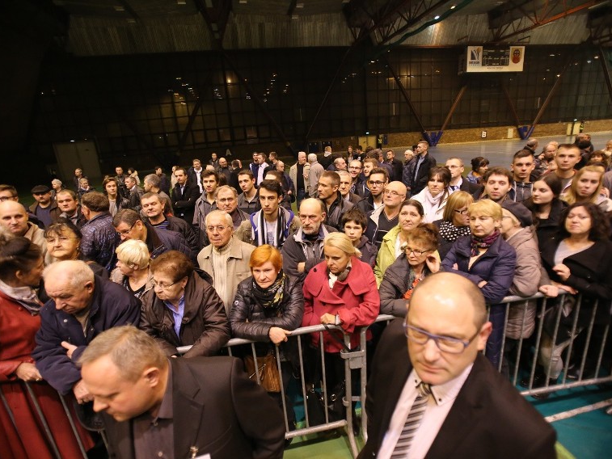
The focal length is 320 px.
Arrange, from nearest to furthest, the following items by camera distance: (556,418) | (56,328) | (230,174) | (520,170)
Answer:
1. (56,328)
2. (556,418)
3. (520,170)
4. (230,174)

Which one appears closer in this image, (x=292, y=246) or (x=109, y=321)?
(x=109, y=321)

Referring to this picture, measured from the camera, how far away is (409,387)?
1441 millimetres

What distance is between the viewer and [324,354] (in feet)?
9.24

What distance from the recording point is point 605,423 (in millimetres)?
2657

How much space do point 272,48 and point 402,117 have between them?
31.8 ft

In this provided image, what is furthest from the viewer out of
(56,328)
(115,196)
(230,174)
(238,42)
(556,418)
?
(238,42)

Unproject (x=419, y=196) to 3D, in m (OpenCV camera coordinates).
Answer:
(1.60, -0.46, 4.49)

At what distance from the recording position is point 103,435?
2.31 metres

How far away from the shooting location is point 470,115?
2303 cm

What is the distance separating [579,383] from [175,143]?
68.7 feet

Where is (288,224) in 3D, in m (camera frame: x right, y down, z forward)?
(-0.23, -0.07, 4.14)

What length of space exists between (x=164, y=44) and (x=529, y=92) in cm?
2479

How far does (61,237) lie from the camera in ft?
9.49

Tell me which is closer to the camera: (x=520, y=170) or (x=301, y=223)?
(x=301, y=223)

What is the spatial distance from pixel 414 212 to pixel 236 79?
62.6ft

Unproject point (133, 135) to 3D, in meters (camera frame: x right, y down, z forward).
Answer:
(-10.21, -5.58, 19.14)

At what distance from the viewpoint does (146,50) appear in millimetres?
17663

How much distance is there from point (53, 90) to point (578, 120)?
1405 inches

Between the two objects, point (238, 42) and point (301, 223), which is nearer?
point (301, 223)

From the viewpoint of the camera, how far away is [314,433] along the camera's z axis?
2.88 m

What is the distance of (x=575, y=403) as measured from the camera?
2.88 meters

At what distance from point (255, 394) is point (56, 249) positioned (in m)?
2.37
